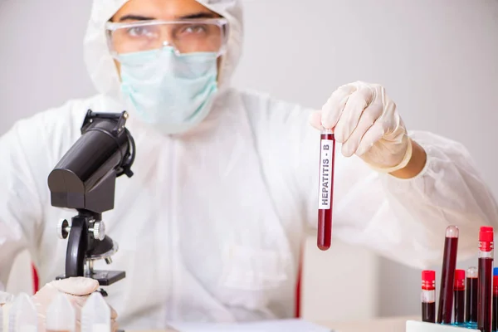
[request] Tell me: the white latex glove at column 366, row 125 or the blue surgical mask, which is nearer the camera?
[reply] The white latex glove
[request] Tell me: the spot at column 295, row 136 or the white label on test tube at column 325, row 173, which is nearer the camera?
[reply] The white label on test tube at column 325, row 173
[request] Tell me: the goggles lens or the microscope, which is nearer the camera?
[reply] The microscope
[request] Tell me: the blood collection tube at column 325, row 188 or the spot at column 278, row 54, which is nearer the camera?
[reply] The blood collection tube at column 325, row 188
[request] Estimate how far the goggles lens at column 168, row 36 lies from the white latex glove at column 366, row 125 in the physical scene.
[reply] 0.37 m
